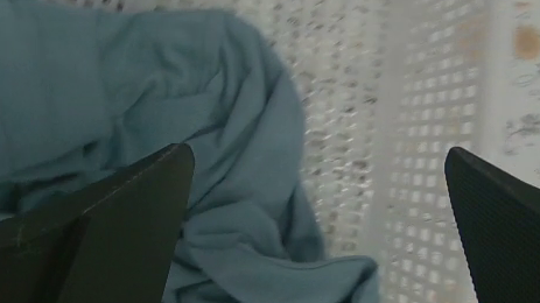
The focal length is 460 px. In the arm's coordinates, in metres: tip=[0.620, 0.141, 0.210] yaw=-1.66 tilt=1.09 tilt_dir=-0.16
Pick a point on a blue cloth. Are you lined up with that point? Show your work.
Blue cloth: at (70, 93)
Spot straight below the gripper: (288, 175)
Error right in the picture: about -0.124 m
Error up in the picture: about 0.043 m
Picture right, in the arm's axes = (cos(yaw), sin(yaw)) = (cos(-1.66), sin(-1.66)) = (-0.089, -0.996)
Picture up, in the arm's axes = (-sin(yaw), cos(yaw)) = (0.996, -0.089)
Move = error right * picture right + error up * picture up = -0.124 * (-0.089, -0.996) + 0.043 * (0.996, -0.089) = (0.054, 0.120) m
Goal = tip + move = (0.620, 0.141) + (0.054, 0.120) = (0.674, 0.261) m
Distance to move = sqrt(0.054^2 + 0.120^2) = 0.132 m
Lined up (within 0.02 m)? 0.132 >= 0.02, so no
